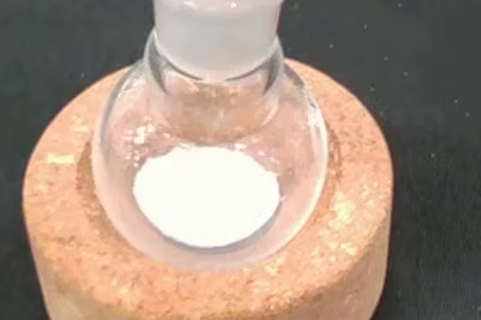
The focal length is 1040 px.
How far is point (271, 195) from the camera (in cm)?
21.8
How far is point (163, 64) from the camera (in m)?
0.206
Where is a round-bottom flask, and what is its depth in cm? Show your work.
Pixel: (211, 136)
Opposite edges: (110, 97), (305, 88)
Span in the image = sqrt((305 - 110)^2 + (97 - 88)^2) = 195 px
Actual span ≈ 4.1 cm
Distance = focal length * actual span / span in the image = 1040 * 4.1 / 195 = 21.9 cm
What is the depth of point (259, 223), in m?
0.217
